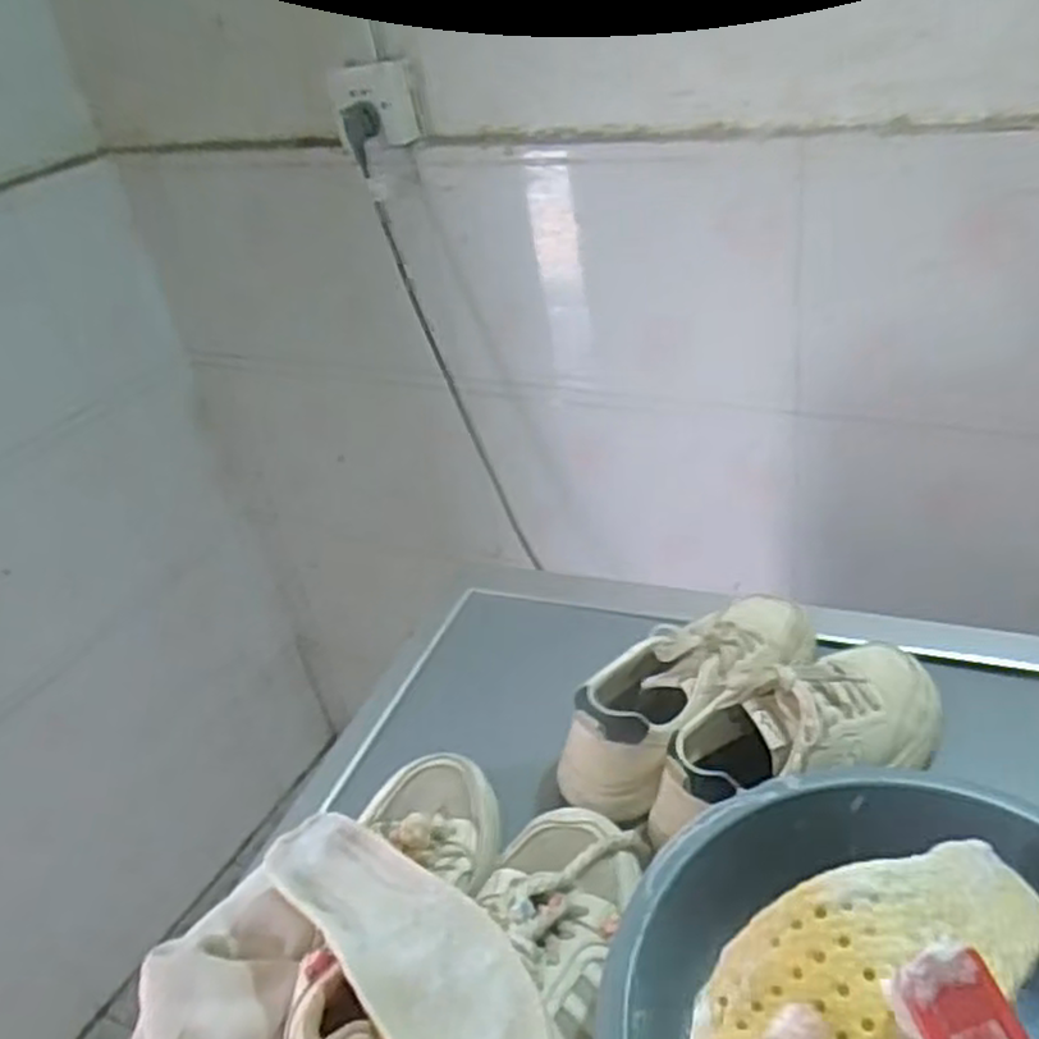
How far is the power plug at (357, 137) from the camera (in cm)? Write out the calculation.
Edges: (355, 101), (369, 178)
Physical size across the view ~ 9.2 cm
Size in the image = sqrt((369 - 355)**2 + (178 - 101)**2) = 78 px
Focal length ~ 920 px
Distance = focal length * physical size / size in the image = 920 * 9.2 / 78 = 108.5 cm
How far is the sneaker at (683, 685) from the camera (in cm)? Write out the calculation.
Edges: (564, 800), (777, 597)
Physical size across the view ~ 22.2 cm
Size in the image = sqrt((777 - 564)**2 + (800 - 597)**2) = 294 px
Distance = focal length * physical size / size in the image = 920 * 22.2 / 294 = 69.5 cm
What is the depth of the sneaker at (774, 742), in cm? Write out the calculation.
Edges: (660, 777), (940, 694)
Physical size across the view ~ 20.4 cm
Size in the image = sqrt((940 - 660)**2 + (777 - 694)**2) = 292 px
Distance = focal length * physical size / size in the image = 920 * 20.4 / 292 = 64.3 cm
